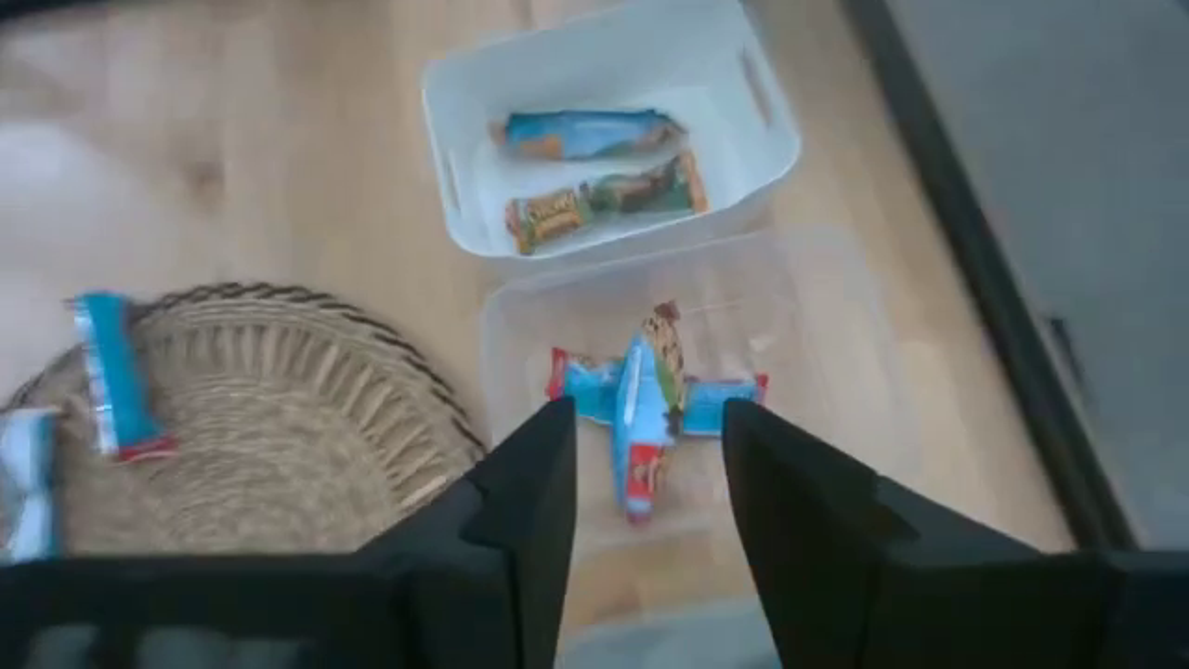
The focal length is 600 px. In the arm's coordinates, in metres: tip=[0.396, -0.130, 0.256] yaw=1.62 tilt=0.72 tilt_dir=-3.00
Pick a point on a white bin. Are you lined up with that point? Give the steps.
White bin: at (716, 84)
Spot straight below the gripper: (648, 513)
Gap right in the image ~ 0.052 m
Gap up in the image ~ 0.261 m
Image right, in the arm's axes = (cos(yaw), sin(yaw)) = (cos(1.62), sin(1.62)) = (-0.049, 0.999)
Image up, in the arm's axes = (-sin(yaw), cos(yaw)) = (-0.999, -0.049)
Move = gap right * image right + gap up * image up = 0.052 * (-0.049, 0.999) + 0.261 * (-0.999, -0.049) = (-0.263, 0.039) m
Target = tip + move = (0.396, -0.130) + (-0.263, 0.039) = (0.133, -0.091) m
Distance to move = sqrt((-0.263)**2 + 0.039**2) = 0.266 m
Lined up (within 0.02 m)? 0.266 >= 0.02, so no
